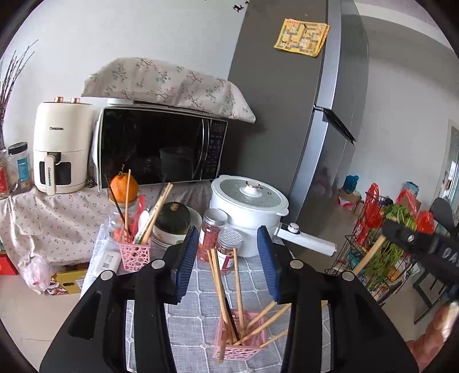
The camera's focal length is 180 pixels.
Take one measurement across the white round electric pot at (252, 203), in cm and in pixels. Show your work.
Physical size ≈ 22.2 cm
Edges: (211, 187), (273, 234)
Size in the image = √((273 - 211)² + (234 - 187)²) = 78 px
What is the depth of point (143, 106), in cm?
42.4
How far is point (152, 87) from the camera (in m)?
0.395
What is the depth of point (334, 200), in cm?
112.2
